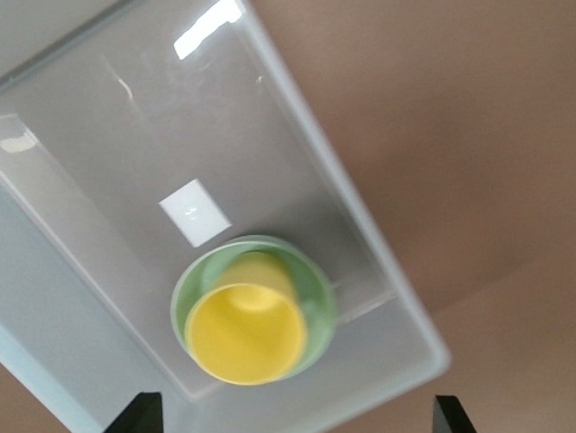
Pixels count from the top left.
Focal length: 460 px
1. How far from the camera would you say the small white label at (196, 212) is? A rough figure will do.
The camera is 37 centimeters from the small white label at (196, 212).
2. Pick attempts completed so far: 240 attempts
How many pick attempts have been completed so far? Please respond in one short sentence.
A total of 240 attempts have been completed so far.
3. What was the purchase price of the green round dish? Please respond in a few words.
Cannot be determined from the photo.
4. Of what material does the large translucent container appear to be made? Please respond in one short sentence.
The container appears to be made of plastic.
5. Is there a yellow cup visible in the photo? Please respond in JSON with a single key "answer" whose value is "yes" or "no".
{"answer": "yes"}
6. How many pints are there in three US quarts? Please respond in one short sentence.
There are six pints in three US quarts.
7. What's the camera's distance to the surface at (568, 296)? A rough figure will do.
Close to 39 centimeters.
